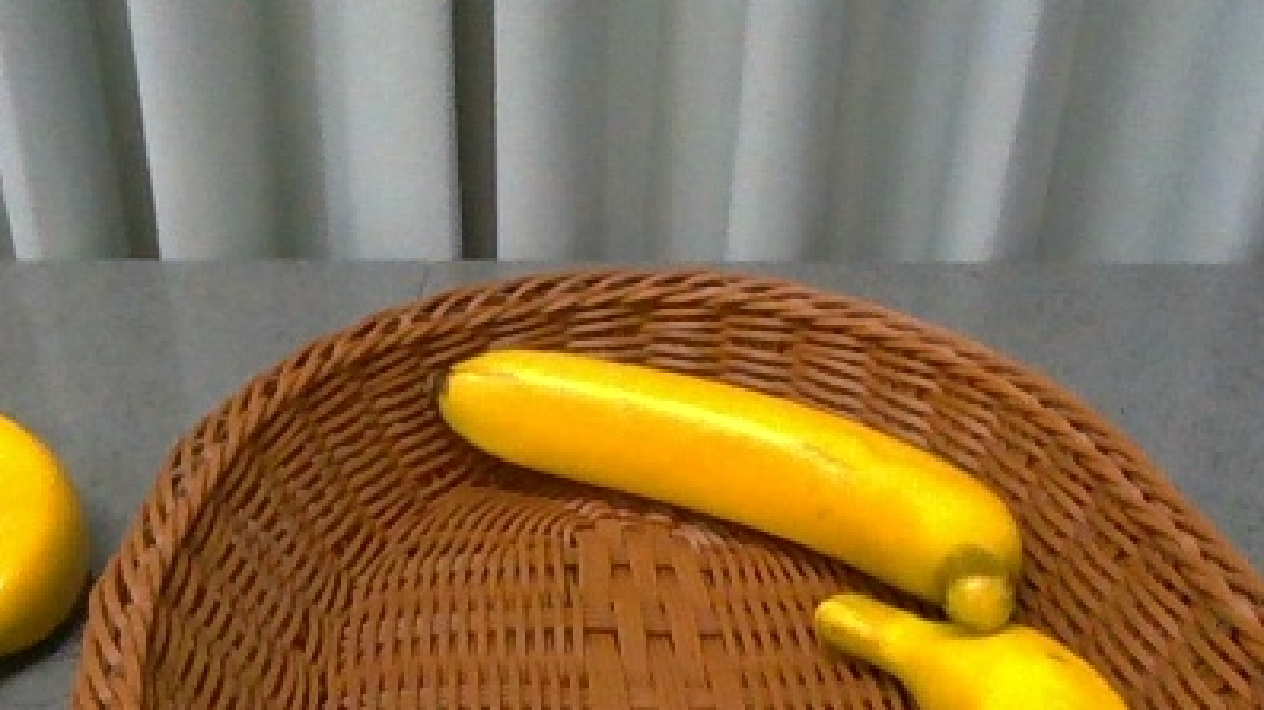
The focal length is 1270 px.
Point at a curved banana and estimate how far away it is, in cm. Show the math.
Position in the image: (788, 469)
Endpoints: (462, 363), (1020, 562)
Size in pixels = sqrt((1020 - 462)^2 + (562 - 363)^2) = 592 px
Physical size ≈ 17.6 cm
Distance = focal length * physical size / size in pixels = 1270 * 17.6 / 592 = 37.8 cm
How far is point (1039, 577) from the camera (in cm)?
34.1
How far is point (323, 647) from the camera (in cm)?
34.7
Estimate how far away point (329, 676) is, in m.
0.339
